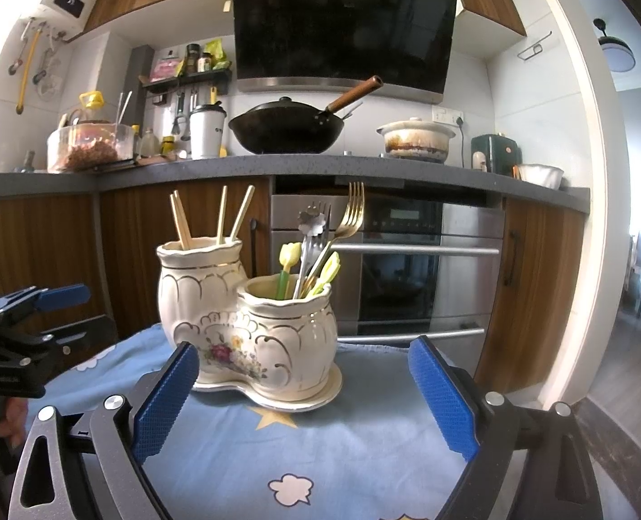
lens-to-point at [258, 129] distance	719 mm
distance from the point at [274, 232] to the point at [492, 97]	1359 mm
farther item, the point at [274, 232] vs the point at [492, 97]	the point at [492, 97]
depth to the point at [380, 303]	639 mm
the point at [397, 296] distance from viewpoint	637 mm
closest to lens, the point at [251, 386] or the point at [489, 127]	the point at [251, 386]
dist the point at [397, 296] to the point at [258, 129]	586 mm
